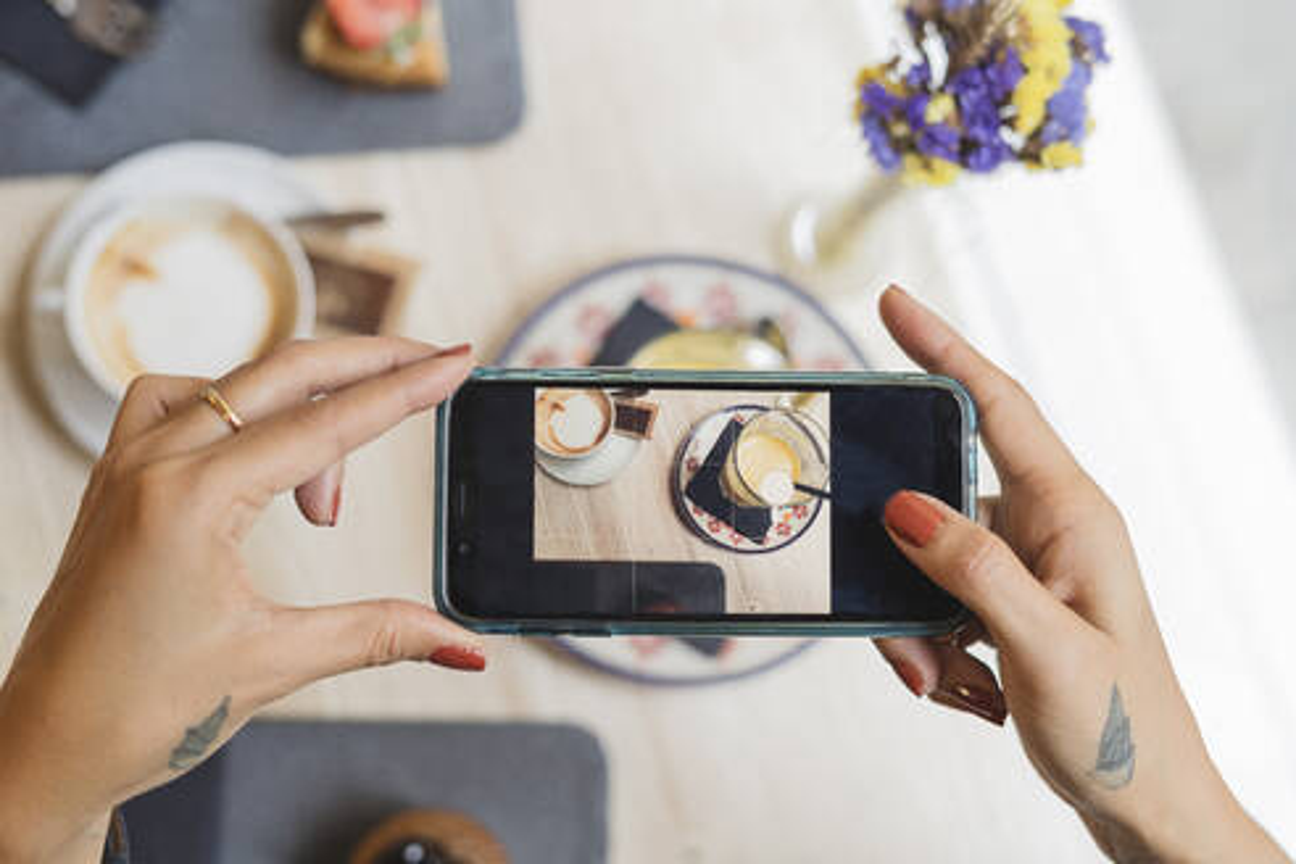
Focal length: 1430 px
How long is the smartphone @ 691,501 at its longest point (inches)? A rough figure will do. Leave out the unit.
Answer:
6
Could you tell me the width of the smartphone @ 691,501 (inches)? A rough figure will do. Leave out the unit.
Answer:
3
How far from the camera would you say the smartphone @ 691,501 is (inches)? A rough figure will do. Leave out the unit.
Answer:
16
